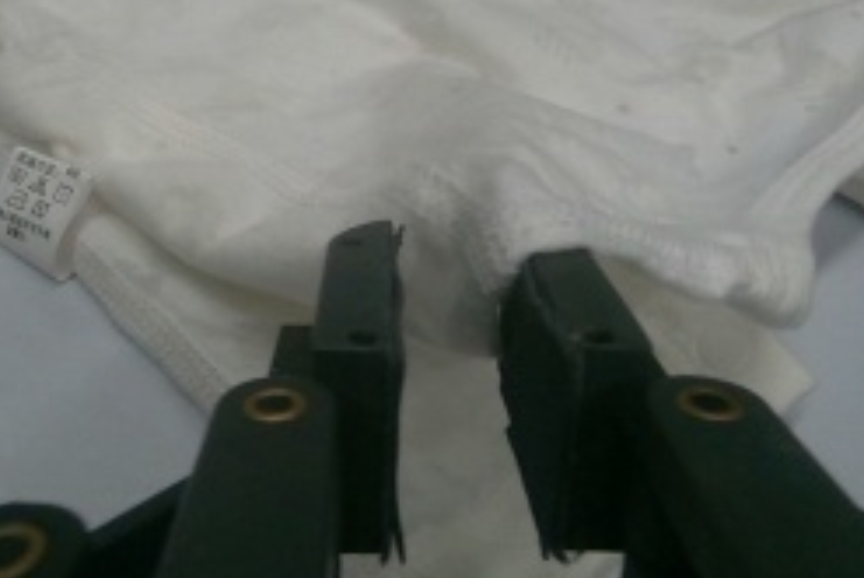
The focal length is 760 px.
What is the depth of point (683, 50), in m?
0.20
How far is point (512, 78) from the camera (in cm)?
18.5
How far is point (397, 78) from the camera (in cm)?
17.9
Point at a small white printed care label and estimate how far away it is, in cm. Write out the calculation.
Location: (40, 208)
Endpoints: (24, 257), (58, 162)
Size in pixels = sqrt((58 - 24)**2 + (257 - 162)**2) = 101 px
Real size ~ 1.9 cm
Depth = focal length * real size / size in pixels = 760 * 1.9 / 101 = 14.3 cm
